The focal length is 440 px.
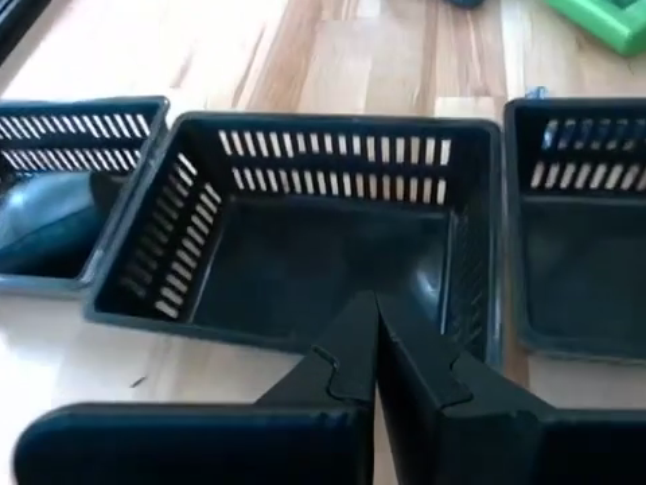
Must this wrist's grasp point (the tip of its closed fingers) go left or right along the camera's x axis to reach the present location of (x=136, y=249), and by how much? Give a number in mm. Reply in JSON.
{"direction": "left", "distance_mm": 97}

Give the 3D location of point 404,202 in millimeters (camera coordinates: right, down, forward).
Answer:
(44, -21, 234)

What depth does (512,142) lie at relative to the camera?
0.184 metres

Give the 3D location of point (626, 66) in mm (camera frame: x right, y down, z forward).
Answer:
(192, -111, 268)

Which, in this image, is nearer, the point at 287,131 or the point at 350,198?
the point at 287,131

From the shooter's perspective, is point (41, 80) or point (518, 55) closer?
point (518, 55)

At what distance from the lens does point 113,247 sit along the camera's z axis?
190 mm

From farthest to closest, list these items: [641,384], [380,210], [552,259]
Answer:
[380,210] > [552,259] > [641,384]

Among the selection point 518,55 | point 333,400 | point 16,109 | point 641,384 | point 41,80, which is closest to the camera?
point 333,400

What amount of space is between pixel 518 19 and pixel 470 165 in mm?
178

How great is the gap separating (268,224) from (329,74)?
131 millimetres

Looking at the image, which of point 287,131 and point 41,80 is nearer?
point 287,131

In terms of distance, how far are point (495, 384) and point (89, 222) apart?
0.228m

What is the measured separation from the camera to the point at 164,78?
13.43 inches

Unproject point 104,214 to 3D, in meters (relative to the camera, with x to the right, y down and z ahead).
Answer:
(-0.117, -0.015, 0.236)

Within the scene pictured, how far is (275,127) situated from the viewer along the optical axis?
0.218 metres

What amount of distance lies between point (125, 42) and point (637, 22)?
1.247 ft

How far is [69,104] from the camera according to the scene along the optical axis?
0.251 m

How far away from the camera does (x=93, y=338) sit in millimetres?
232

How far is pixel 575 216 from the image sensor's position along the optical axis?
220 millimetres

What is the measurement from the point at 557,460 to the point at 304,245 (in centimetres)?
20.7

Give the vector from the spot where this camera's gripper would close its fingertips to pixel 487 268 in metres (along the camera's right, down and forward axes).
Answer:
(0.049, -0.010, 0.052)

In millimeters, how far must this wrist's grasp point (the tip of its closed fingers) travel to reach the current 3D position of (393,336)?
27

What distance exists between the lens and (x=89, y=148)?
0.272 metres

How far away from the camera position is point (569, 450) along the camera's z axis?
3.4 centimetres

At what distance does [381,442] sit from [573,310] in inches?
4.22

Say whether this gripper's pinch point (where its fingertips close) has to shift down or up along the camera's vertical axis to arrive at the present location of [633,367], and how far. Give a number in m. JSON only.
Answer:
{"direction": "down", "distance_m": 0.033}
